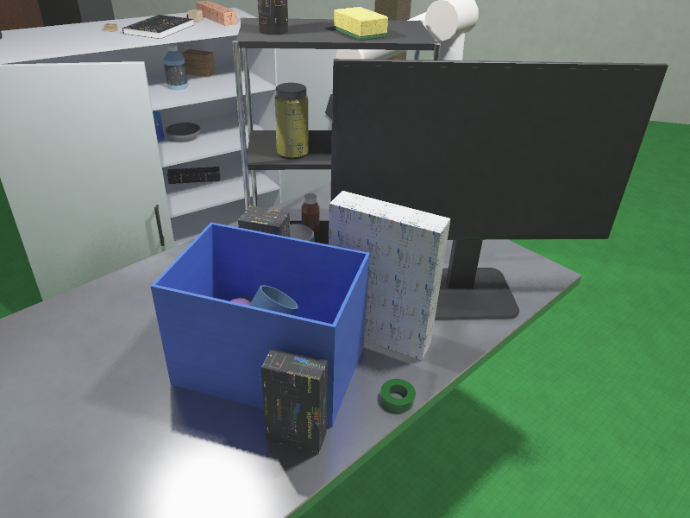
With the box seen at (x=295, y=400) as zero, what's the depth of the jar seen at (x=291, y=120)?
approximately 293 millimeters

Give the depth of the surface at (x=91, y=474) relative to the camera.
approximately 873 millimeters

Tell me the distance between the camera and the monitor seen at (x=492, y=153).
approximately 1066 millimeters

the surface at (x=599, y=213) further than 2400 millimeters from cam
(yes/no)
no

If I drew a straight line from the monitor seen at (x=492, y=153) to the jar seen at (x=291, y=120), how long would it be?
approximately 394 millimeters

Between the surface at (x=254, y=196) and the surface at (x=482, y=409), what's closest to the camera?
the surface at (x=254, y=196)

